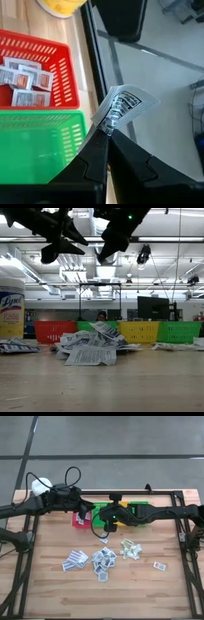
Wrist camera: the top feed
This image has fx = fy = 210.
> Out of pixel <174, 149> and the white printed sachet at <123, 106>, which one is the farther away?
pixel <174, 149>
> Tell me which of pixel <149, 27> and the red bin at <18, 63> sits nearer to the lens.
the red bin at <18, 63>
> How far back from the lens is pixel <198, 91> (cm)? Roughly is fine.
296 centimetres
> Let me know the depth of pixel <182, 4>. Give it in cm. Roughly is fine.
295 centimetres
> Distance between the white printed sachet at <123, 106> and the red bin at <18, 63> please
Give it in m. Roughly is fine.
0.28 metres
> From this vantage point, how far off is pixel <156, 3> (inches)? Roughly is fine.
117 inches
